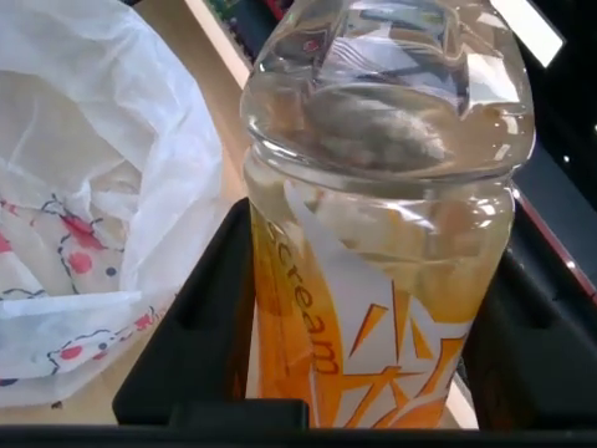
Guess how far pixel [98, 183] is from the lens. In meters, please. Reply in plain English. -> The camera is separated from pixel [98, 183] by 0.386 m.
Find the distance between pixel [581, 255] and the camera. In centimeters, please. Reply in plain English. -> The depth of pixel [581, 255] is 184.7 cm.
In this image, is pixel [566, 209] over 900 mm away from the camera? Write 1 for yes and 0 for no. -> 1
